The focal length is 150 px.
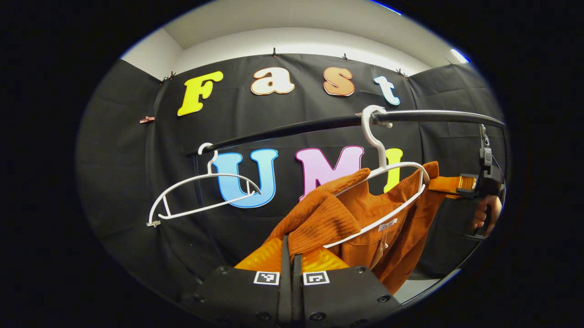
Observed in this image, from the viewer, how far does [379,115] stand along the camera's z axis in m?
0.154

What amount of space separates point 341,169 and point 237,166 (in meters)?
0.508

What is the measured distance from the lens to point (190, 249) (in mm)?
626

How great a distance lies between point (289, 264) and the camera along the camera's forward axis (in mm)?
81

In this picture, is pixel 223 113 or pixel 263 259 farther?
pixel 223 113

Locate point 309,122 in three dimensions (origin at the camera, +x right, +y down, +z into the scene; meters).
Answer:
(0.027, -0.076, 0.210)

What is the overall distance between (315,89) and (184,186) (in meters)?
0.982

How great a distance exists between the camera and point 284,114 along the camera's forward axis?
28.49 inches

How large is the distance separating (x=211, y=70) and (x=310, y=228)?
1113 mm

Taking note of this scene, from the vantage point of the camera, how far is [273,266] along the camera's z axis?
78 millimetres

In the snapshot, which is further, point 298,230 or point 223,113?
point 223,113

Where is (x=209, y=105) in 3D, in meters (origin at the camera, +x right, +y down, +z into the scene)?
(-0.462, -0.399, 0.663)

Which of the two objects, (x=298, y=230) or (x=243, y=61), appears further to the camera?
(x=243, y=61)

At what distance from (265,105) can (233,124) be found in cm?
20.4

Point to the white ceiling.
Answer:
(292, 13)

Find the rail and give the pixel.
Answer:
(319, 124)

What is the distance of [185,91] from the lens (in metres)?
0.628

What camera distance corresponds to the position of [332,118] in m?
0.192

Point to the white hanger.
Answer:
[388,182]

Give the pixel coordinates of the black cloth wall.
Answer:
[123, 182]

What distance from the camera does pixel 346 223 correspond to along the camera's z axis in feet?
0.339
